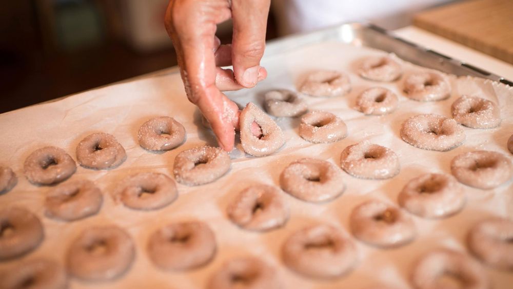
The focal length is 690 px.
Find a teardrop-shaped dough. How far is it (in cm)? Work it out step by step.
Position in the image: (266, 135)
Edges: (245, 106), (271, 153)
Size in pixels = √((271 - 245)² + (153 - 106)²) = 54 px
Actual size ≈ 3.8 cm
Distance = focal length · actual size / size in pixels = 690 · 3.8 / 54 = 48.6 cm
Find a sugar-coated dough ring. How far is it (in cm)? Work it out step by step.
Position in the image: (319, 252)
Edges: (281, 249), (357, 254)
Size in pixels = √((357 - 281)² + (254 - 249)²) = 76 px
Actual size ≈ 4.3 cm
Distance = focal length · actual size / size in pixels = 690 · 4.3 / 76 = 39.0 cm
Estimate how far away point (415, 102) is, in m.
0.53
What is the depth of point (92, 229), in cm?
41.4
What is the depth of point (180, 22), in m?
0.44
